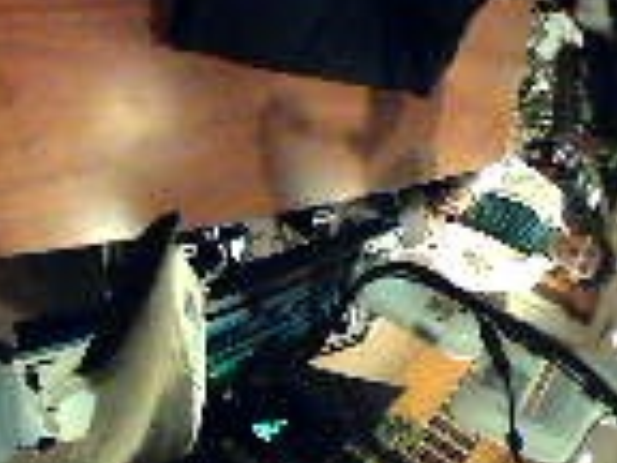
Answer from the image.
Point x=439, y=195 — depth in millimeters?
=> 1145mm.
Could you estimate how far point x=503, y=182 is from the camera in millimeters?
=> 1249mm.
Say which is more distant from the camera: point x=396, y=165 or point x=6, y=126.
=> Point x=396, y=165.
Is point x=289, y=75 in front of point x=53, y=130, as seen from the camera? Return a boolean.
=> False
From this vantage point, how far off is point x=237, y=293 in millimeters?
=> 358mm.
